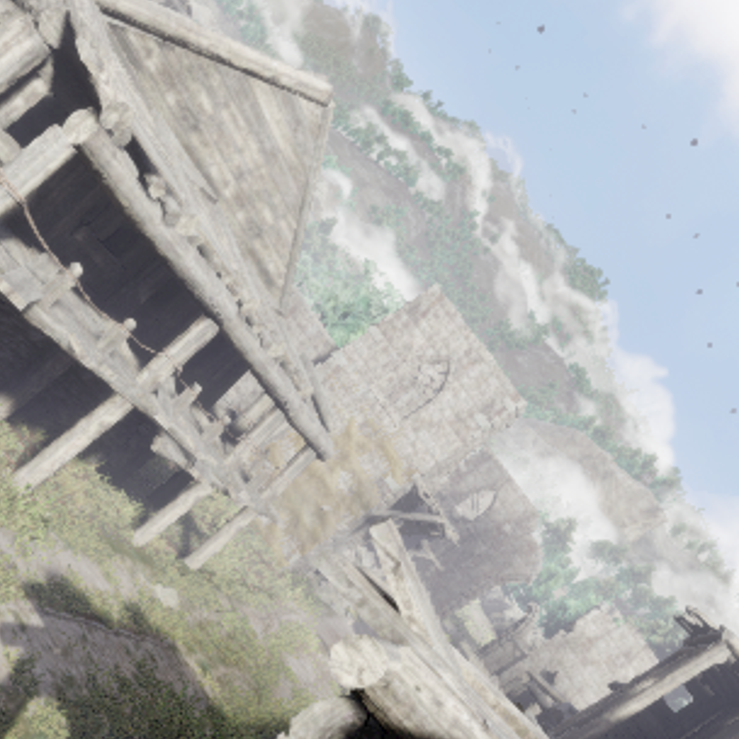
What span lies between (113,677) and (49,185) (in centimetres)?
804

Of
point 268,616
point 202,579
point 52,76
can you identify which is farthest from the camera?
point 268,616

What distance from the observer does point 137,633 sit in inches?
541

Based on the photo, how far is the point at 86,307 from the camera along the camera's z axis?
14.7m

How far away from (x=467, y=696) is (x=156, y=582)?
40.9 ft

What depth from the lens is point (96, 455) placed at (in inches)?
722

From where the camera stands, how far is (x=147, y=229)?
40.7 ft

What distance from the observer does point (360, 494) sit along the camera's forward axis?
96.8 feet

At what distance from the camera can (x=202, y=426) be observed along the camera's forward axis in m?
18.3

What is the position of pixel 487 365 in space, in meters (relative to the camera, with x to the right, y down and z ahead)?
(4.53, 0.10, 30.57)

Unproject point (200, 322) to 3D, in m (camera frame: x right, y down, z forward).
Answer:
(-3.10, -0.75, 14.56)

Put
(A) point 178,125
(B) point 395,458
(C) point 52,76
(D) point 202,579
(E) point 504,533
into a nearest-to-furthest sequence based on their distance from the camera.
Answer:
1. (C) point 52,76
2. (A) point 178,125
3. (D) point 202,579
4. (B) point 395,458
5. (E) point 504,533

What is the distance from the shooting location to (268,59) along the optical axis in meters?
14.9

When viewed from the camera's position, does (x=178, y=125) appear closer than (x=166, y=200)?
No

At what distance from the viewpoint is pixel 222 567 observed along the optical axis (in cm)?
2277

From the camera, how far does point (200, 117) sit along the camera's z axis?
14.8 meters

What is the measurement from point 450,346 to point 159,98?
730 inches

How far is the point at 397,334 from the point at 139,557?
16831 millimetres

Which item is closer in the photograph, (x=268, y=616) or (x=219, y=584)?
(x=219, y=584)

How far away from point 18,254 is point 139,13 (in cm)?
409

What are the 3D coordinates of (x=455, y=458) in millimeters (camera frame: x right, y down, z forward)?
(3430, 3739, 31020)

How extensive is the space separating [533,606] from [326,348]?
2667cm

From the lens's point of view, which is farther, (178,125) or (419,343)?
(419,343)
